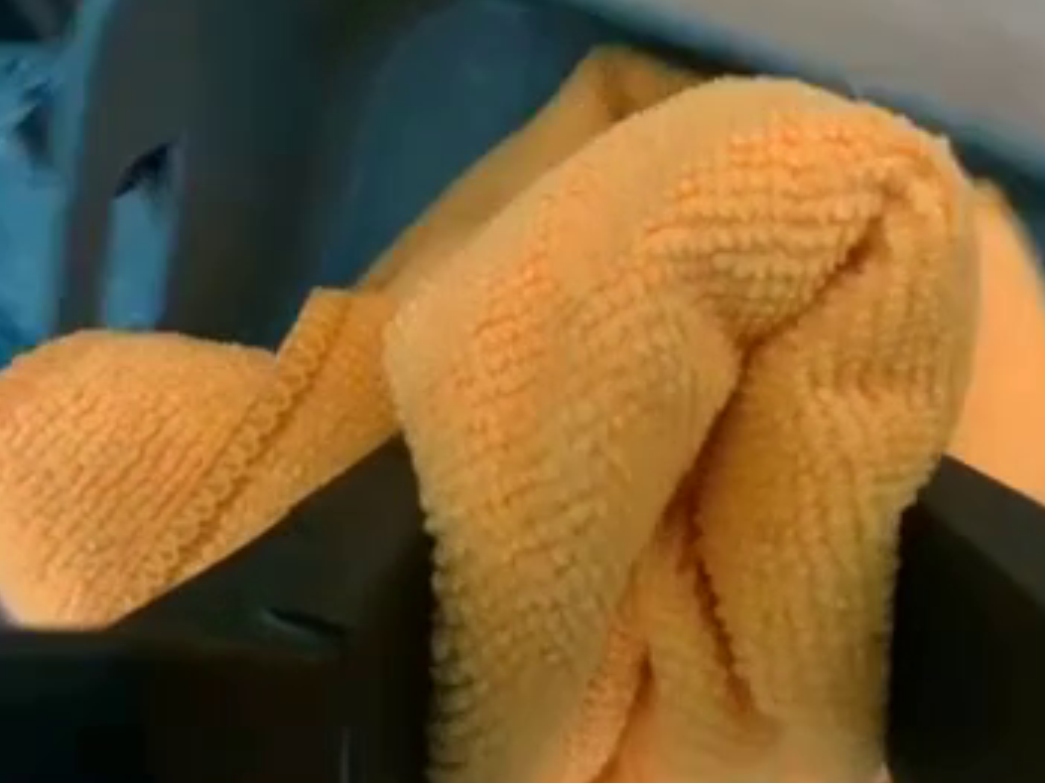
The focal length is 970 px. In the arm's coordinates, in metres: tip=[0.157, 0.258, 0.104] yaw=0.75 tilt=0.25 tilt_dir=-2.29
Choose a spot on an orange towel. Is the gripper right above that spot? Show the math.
Orange towel: at (683, 412)
Going straight down, the gripper lands at: (658, 430)
Gap right in the picture ≈ 0.006 m
Gap up in the picture ≈ 0.019 m
Picture right, in the arm's axes = (cos(yaw), sin(yaw)) = (cos(0.75), sin(0.75)) = (0.732, 0.682)
Picture up, in the arm's axes = (-sin(yaw), cos(yaw)) = (-0.682, 0.732)
Move = gap right · picture right + gap up · picture up = 0.006 · (0.732, 0.682) + 0.019 · (-0.682, 0.732) = (-0.009, 0.018) m
New position = tip + move = (0.157, 0.258) + (-0.009, 0.018) = (0.148, 0.276) m
Distance to move = √((-0.009)² + 0.018²) = 0.02012 m
Lined up (within 0.02 m)? 0.02012 ≥ 0.02, so no
